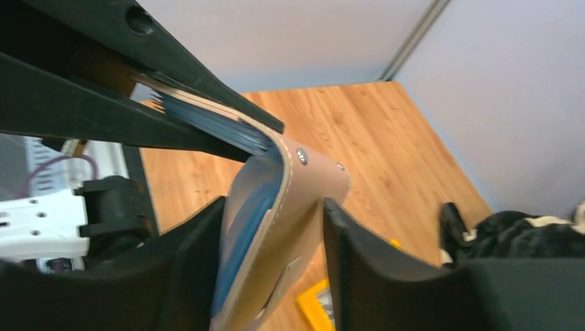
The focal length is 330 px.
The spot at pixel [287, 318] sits 485 mm from the camera.
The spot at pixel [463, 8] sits 736 mm from the camera.
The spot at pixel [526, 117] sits 675 mm from the camera.
